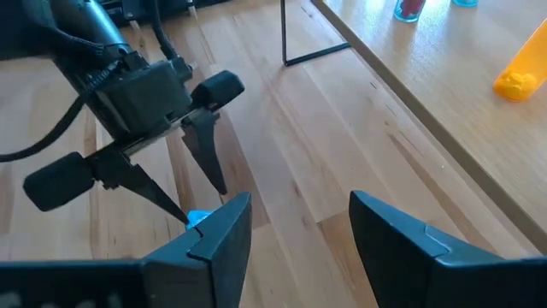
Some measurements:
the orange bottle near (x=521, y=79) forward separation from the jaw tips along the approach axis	8.9 cm
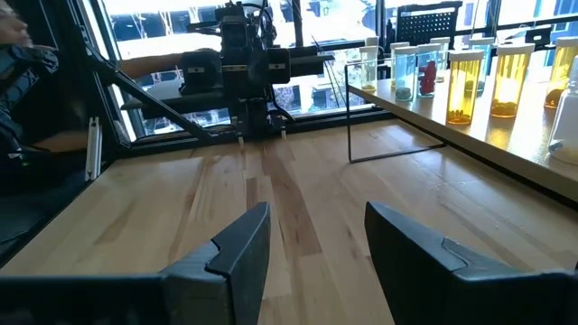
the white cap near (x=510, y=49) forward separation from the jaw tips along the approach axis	16.8 cm
